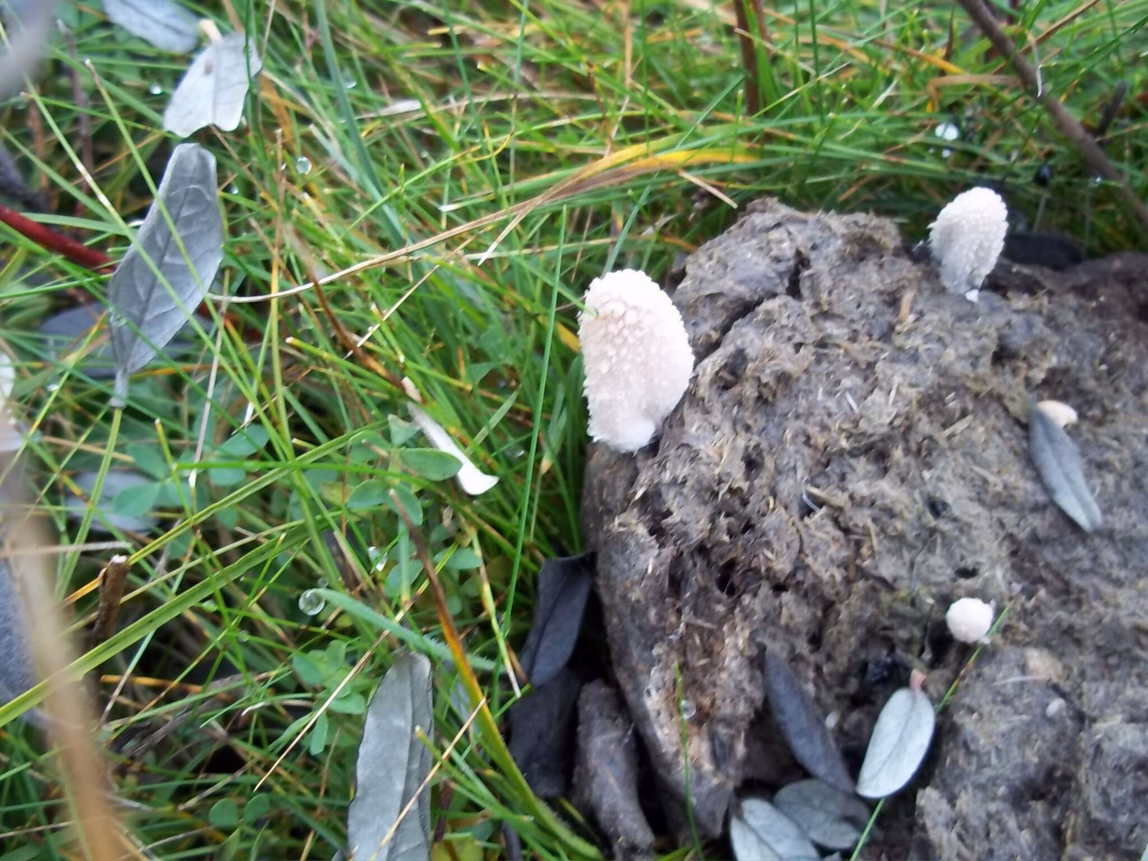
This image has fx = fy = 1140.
What's the depth to the dark brown stalk @ [110, 597]? Roughly is fine. 0.13 metres
the camera and the silvery leaf @ [161, 247] more than 0.083 metres apart? yes
How far away from the viewer does the shaggy white mushroom cap @ [632, 359] sit? Roughly is fine. 0.13 metres
Any idea how far the dark brown stalk @ [110, 597] is from the brown twig @ [336, 319]? Roughly is fine. 0.04 metres
What is the distance between the camera and the brown twig @ [336, 319]? Roughly is fine. 0.13 metres
